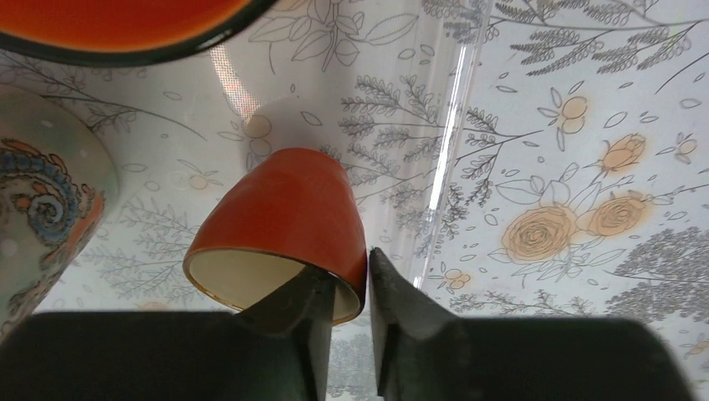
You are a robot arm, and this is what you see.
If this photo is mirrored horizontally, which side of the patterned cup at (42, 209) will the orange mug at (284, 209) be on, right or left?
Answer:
left
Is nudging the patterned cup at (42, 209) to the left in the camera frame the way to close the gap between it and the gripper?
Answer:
no
